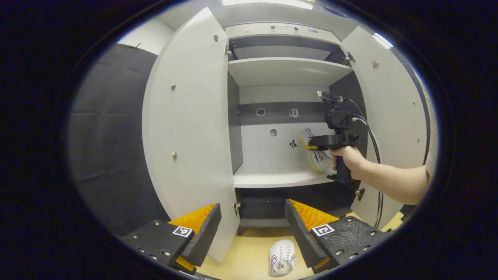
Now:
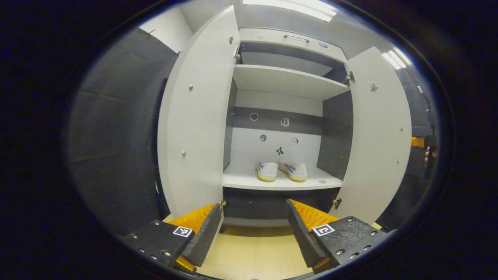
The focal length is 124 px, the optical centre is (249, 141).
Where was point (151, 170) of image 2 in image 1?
hidden
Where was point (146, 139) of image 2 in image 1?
hidden
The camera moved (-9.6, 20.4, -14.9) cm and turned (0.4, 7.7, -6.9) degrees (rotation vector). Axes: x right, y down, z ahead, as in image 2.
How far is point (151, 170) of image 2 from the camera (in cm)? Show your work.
Same point in image 1: hidden, so can't triangulate
Depth ≈ 80.6 cm
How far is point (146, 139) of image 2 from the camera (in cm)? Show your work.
Same point in image 1: hidden, so can't triangulate
Depth ≈ 76.4 cm
